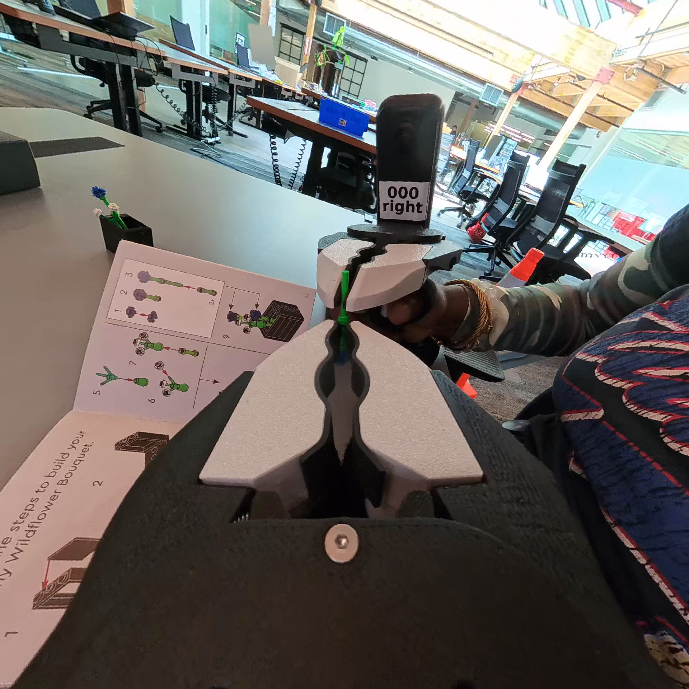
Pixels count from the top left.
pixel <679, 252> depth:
25.2 cm
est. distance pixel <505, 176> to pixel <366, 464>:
363.2 cm
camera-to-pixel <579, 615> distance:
4.2 cm
